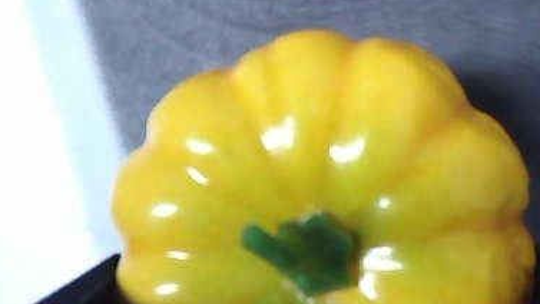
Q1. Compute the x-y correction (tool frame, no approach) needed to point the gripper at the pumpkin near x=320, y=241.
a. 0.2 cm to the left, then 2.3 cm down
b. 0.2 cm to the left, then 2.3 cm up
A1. b.

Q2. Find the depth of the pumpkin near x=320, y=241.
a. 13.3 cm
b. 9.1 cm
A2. b.

